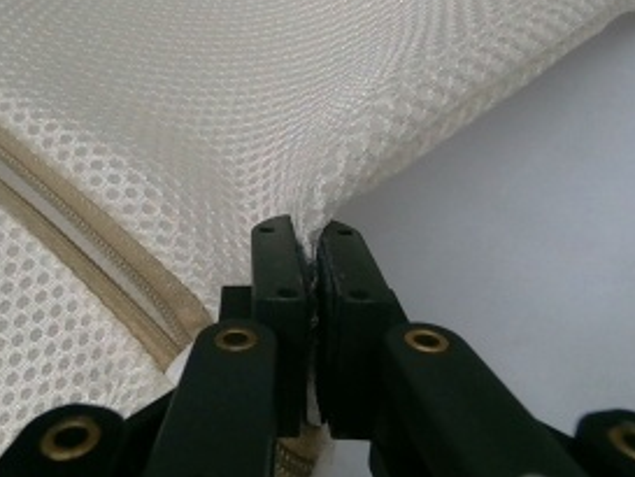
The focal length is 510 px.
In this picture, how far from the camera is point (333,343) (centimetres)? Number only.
7.9

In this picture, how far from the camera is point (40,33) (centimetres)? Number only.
16.2

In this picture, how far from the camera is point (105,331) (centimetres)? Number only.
10.0

